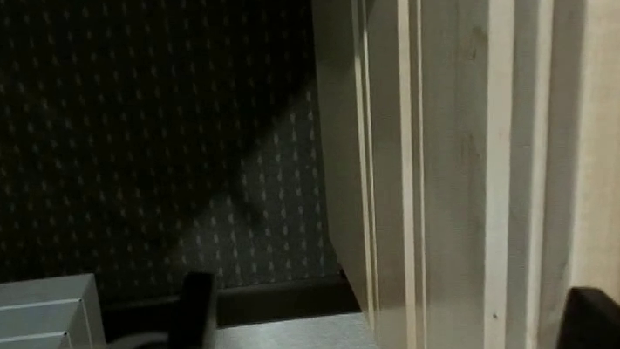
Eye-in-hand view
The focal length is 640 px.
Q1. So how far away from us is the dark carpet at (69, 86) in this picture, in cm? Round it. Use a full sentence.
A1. The z-distance from the camera to the dark carpet at (69, 86) is 87 centimetres.

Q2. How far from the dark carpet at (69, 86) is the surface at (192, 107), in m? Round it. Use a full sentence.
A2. The surface at (192, 107) and the dark carpet at (69, 86) sit about 0.17 metres from each other.

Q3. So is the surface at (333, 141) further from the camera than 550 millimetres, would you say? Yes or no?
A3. Yes.

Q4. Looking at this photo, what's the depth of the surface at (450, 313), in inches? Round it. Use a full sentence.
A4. Seen from the camera, the surface at (450, 313) lies at a depth of 14 inches.

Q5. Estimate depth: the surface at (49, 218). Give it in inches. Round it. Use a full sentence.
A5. The distance between the lens and the surface at (49, 218) is 36 inches.

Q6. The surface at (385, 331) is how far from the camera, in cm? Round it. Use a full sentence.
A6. The surface at (385, 331) has a depth from the camera of 54 centimetres.

